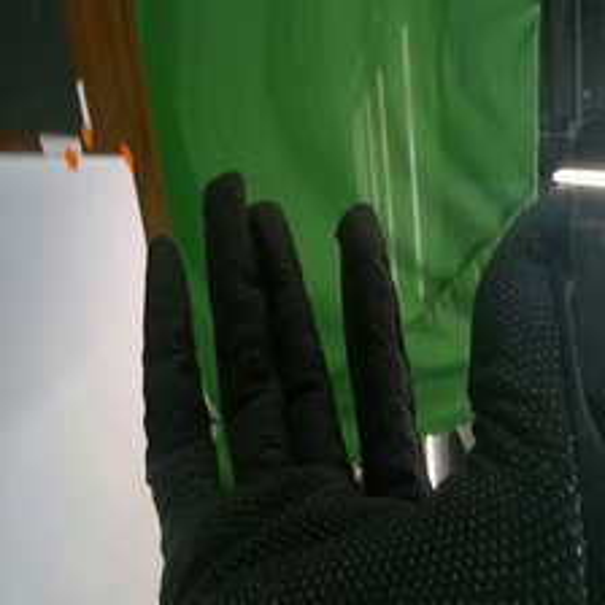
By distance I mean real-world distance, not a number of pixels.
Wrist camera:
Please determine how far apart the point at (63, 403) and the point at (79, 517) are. 5.6 centimetres
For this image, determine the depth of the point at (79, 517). 25.7 centimetres
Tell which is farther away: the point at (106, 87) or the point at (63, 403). The point at (106, 87)
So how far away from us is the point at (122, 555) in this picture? 29.8 centimetres
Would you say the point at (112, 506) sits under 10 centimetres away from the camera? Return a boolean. False
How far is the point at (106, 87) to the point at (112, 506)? 26.0 centimetres
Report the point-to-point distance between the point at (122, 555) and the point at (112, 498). 3.5 centimetres
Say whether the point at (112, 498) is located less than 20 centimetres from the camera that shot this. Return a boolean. False
